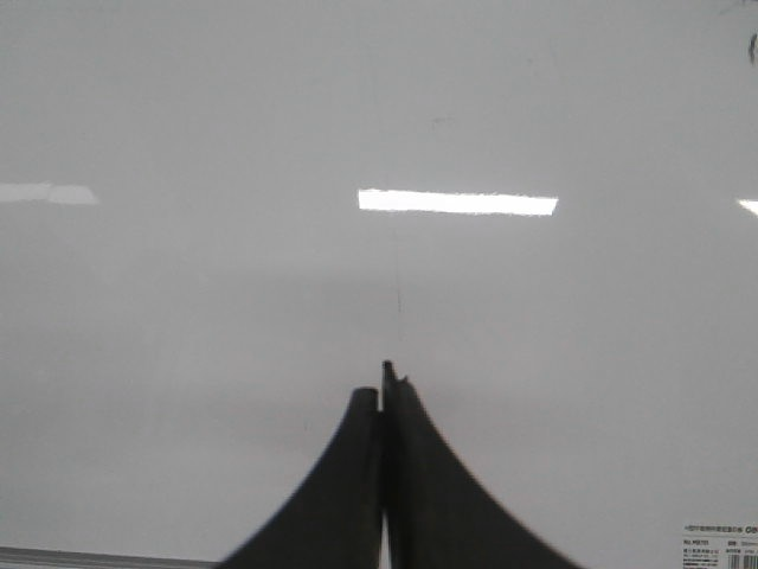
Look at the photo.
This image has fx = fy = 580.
* **vertical error from the tool axis to the small printed label near (718, 545), wrist view:** Down: 16 centimetres.
* **the small printed label near (718, 545) side relative to gripper (left/right):** Right.
* **L/R offset from the fingertips to the grey edge strip near (70, 552):** Left: 17 centimetres.
* **fingers to the grey edge strip near (70, 552) forward along the tool axis:** 15 centimetres.
